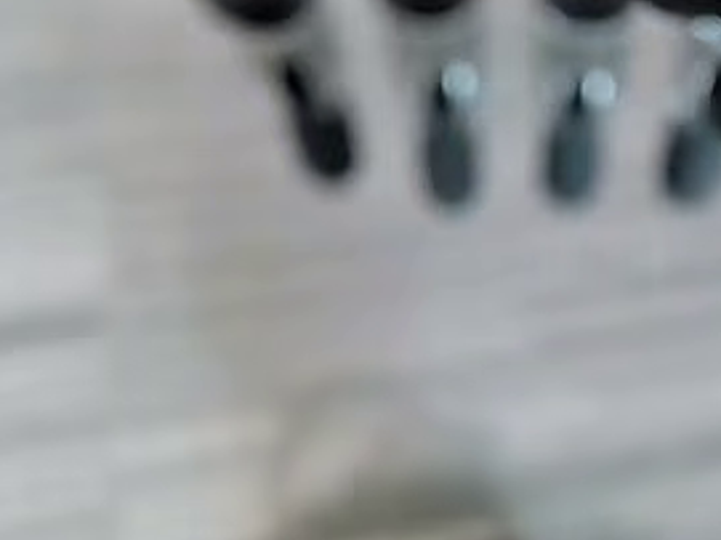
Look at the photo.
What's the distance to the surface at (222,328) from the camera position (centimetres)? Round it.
57 cm
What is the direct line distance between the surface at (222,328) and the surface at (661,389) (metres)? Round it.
0.29 m
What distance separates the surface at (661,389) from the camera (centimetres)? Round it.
53 cm
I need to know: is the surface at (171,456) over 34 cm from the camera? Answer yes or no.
Yes
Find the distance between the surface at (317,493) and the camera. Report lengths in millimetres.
528 mm
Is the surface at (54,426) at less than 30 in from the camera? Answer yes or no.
Yes
